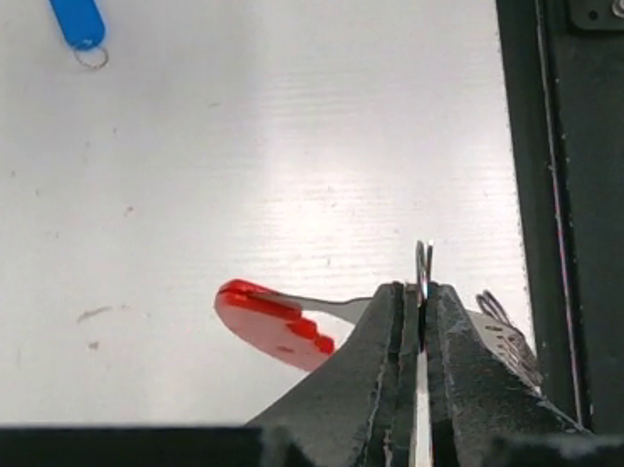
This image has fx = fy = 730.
camera to the point at 125,284 distance pls
I need it in cm. Number only.

40.3

How far into the scene is the point at 604,325, counting from the camera (cm)? Number only.

39.9

From where this photo was taken, how far away is the point at 298,99 (cm)? Number only.

42.0

Find the distance between the point at 206,284 and the camera. I need it in cm. Number only.

40.3

What's the straight distance from the point at 163,294 over to the point at 298,99 (cm)? Number only.

12.9

Need depth of the point at 140,362 from the camera. I need it in cm. Number only.

39.7

